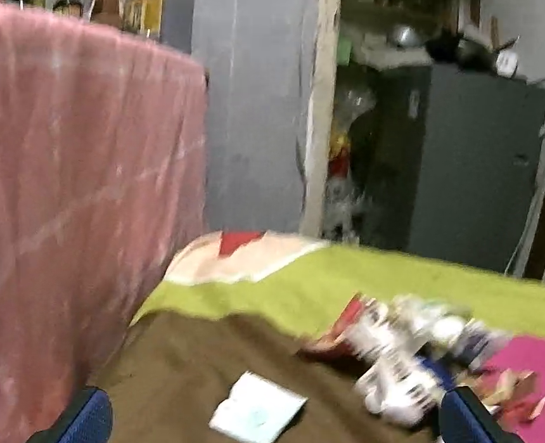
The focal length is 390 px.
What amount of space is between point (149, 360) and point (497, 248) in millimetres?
1326

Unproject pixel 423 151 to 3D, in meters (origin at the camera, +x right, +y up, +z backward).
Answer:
(0.461, 0.227, -1.126)

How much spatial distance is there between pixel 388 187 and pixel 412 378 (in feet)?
4.223

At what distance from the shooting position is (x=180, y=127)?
1.683 ft

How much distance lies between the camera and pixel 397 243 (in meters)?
1.306

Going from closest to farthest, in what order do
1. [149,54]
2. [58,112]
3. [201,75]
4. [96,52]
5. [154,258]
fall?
[58,112] < [96,52] < [149,54] < [154,258] < [201,75]

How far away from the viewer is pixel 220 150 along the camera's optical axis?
779 mm

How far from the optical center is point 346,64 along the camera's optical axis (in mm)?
1789

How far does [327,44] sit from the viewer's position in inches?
28.61

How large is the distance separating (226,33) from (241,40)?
34mm

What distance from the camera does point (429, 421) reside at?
193 mm

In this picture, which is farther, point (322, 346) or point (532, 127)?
point (532, 127)

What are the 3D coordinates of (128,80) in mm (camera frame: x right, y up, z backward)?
(-130, 132, -323)

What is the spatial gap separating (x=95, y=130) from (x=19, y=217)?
0.113 meters

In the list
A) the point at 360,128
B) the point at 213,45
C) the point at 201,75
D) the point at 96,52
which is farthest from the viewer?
the point at 360,128

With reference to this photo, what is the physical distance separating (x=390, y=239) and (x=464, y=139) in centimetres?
46.3

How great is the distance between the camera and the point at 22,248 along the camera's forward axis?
0.610 feet

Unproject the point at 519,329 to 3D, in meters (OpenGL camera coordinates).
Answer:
(0.230, -0.092, -0.298)

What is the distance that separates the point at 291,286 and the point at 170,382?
16.9 centimetres

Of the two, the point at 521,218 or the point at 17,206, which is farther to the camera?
the point at 521,218

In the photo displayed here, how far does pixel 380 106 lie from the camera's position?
1.501 meters

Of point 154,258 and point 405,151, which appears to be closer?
point 154,258

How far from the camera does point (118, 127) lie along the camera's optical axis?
315 millimetres
